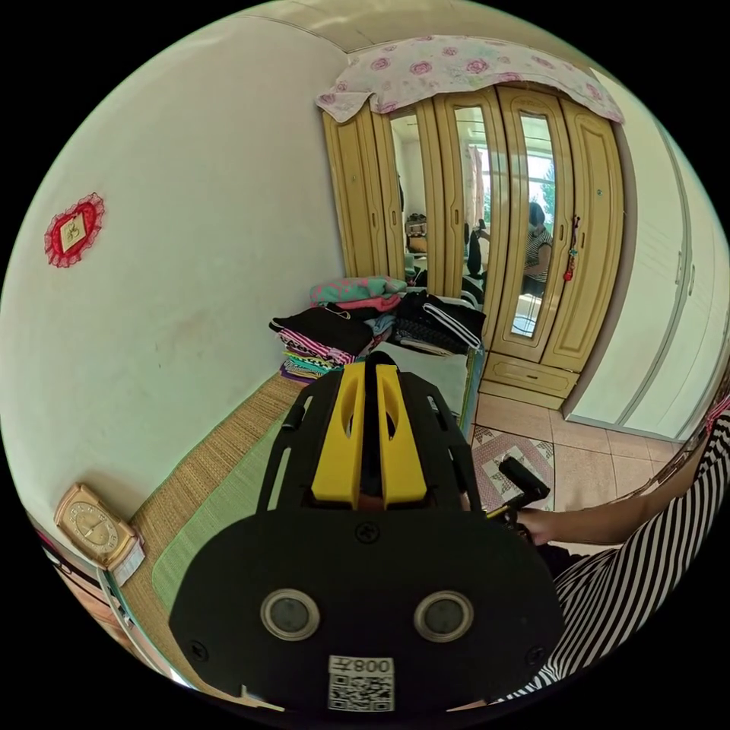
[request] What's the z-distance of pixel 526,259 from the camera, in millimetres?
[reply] 1010
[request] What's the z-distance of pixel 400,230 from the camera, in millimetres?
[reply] 1226
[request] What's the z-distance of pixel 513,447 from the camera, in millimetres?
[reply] 1239
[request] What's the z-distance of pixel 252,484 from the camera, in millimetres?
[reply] 665
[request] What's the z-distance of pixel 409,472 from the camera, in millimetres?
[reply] 67
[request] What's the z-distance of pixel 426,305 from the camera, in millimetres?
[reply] 1161
